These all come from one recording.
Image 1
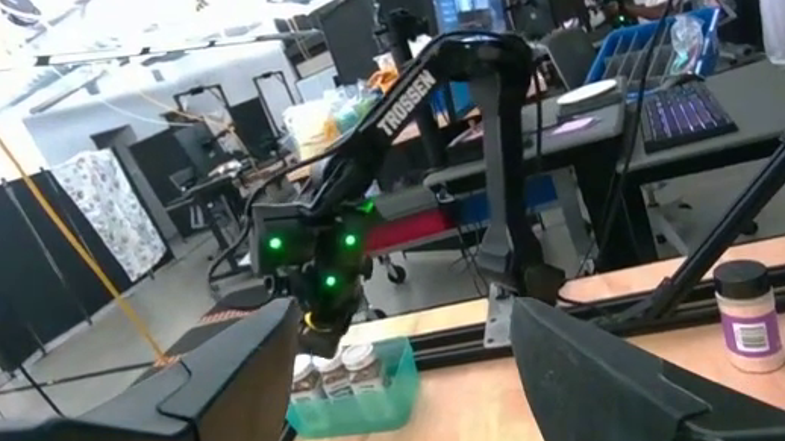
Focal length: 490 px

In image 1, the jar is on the right.
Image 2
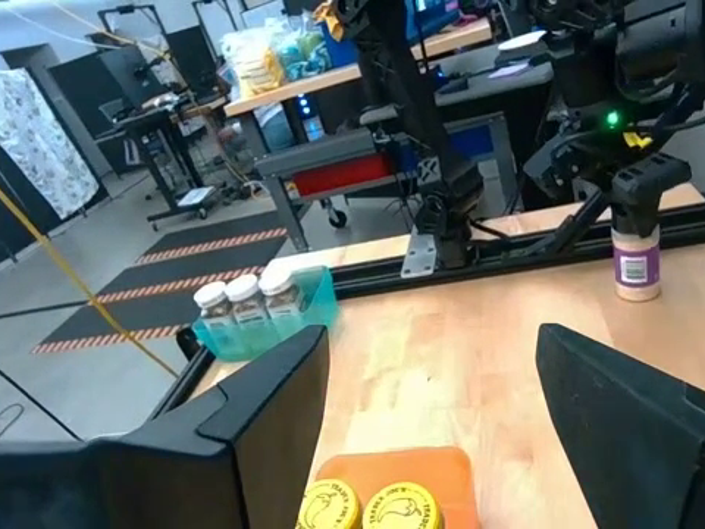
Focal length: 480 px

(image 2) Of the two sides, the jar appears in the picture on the left.
